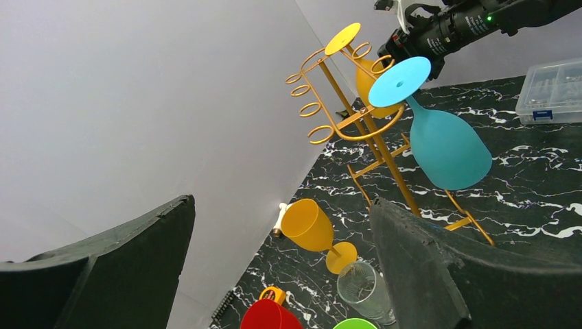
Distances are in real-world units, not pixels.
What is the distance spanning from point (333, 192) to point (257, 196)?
20.5cm

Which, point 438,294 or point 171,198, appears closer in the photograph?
point 438,294

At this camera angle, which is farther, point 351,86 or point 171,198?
point 351,86

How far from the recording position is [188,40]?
2.196 ft

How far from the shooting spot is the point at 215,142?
730 mm

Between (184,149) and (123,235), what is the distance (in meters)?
0.623

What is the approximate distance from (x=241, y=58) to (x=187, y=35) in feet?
0.471

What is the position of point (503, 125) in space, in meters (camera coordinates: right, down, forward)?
(0.453, -0.087, 0.610)

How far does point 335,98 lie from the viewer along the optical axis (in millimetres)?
976

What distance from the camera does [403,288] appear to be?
0.357 feet

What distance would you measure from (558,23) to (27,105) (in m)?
0.974

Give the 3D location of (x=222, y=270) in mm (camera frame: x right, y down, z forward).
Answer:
(-164, 266, 762)

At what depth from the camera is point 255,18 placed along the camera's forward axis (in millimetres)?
769

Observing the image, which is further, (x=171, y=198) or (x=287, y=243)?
(x=287, y=243)

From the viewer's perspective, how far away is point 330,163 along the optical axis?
878 mm

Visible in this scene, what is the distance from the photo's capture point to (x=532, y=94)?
0.567 meters

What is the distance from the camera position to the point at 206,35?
694 millimetres
